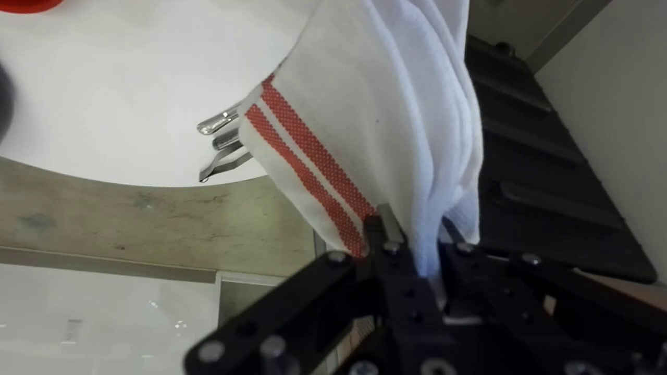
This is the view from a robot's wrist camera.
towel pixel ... 359,114
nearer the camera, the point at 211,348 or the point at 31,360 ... the point at 211,348
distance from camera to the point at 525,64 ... 1.3 m
